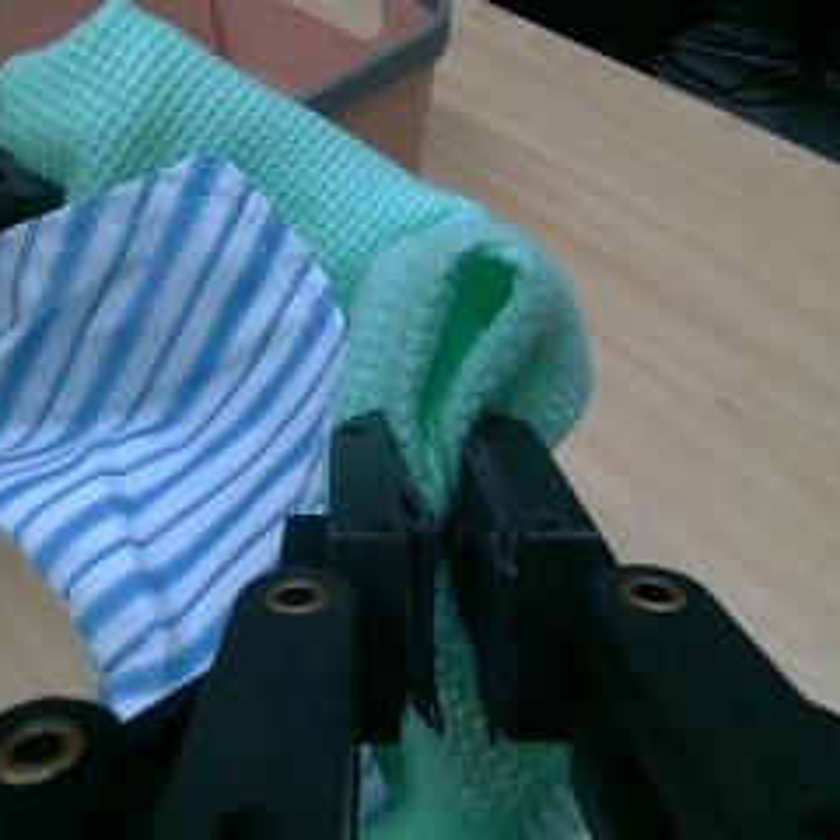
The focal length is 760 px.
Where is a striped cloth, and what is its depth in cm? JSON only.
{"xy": [120, 414], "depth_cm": 13.3}
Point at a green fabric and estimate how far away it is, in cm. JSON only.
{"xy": [120, 103], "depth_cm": 12.9}
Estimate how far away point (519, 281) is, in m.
0.10
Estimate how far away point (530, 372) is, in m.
0.10
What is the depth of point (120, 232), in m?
0.12
